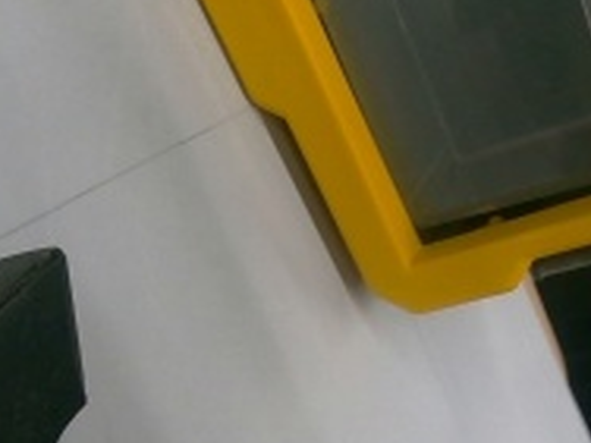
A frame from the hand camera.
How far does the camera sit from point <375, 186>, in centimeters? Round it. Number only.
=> 20
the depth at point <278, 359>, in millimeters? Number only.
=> 177
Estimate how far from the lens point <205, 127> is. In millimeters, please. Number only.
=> 181
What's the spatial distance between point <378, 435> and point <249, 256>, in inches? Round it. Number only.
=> 3
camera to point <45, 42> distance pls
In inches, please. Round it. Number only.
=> 6
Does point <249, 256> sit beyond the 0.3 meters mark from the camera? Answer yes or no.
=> No.
